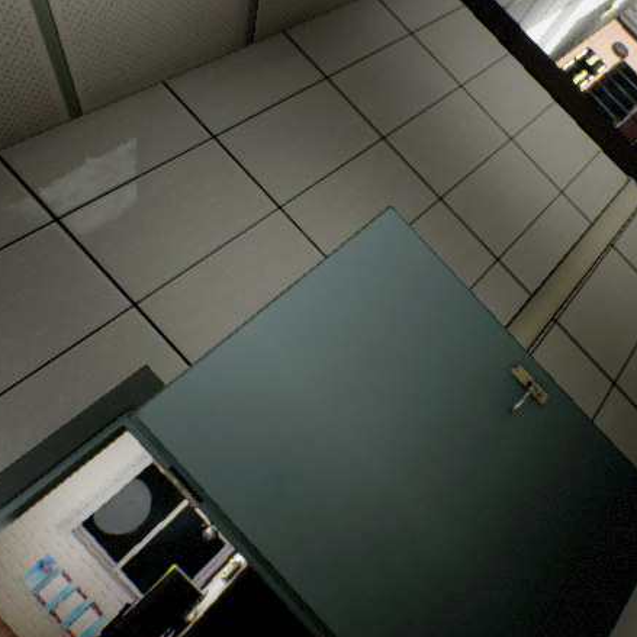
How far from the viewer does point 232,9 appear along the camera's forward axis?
229 cm

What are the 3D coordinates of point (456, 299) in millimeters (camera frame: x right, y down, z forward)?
(674, -92, 2176)

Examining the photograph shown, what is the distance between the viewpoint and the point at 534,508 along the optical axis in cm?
199

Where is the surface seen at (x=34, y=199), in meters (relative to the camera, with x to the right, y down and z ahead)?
(-1.17, -0.50, 2.09)

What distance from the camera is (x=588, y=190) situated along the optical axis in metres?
2.95

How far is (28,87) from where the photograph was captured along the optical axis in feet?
6.35

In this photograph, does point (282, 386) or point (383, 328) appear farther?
point (383, 328)

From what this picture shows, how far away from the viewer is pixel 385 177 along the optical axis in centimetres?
257

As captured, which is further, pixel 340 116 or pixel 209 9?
pixel 340 116

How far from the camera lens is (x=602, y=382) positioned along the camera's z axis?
2.49 meters

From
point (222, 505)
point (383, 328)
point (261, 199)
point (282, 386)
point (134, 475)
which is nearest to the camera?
point (222, 505)

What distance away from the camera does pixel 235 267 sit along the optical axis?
220 centimetres

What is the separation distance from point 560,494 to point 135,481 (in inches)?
230

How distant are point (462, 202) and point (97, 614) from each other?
20.4ft

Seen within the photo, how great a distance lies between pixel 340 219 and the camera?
94.9 inches

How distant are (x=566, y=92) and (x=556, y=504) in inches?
114

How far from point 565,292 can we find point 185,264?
2.08 meters

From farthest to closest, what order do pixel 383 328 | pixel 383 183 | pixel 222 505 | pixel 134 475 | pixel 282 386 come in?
1. pixel 134 475
2. pixel 383 183
3. pixel 383 328
4. pixel 282 386
5. pixel 222 505

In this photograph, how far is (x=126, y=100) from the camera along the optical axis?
2.33 m

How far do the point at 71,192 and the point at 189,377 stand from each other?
39.0 inches

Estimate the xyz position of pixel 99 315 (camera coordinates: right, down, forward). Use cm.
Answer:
(-87, -2, 201)

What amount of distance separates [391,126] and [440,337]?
1366mm
